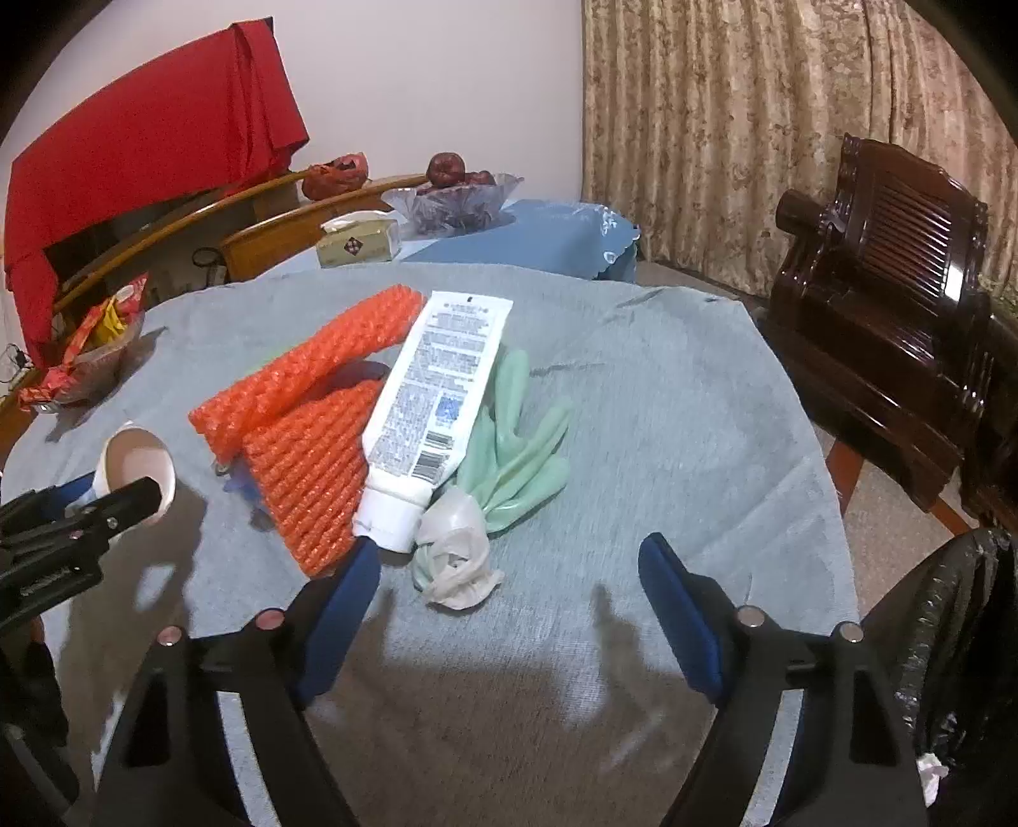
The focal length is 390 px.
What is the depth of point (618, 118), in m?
1.65
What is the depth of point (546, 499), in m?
0.18
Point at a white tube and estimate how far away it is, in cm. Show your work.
Position in the image: (439, 408)
Edge pixels: (380, 395), (472, 435)
Apparent size = √((472 - 380)² + (435 - 395)²) = 100 px
Physical size ≈ 4.7 cm
Distance = focal length · physical size / apparent size = 390 · 4.7 / 100 = 18.3 cm
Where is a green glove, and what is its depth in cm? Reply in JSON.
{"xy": [516, 452], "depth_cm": 17.3}
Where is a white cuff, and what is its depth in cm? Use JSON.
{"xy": [459, 554], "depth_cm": 13.7}
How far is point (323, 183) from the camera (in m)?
1.04
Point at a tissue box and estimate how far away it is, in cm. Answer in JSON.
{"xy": [360, 242], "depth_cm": 49.2}
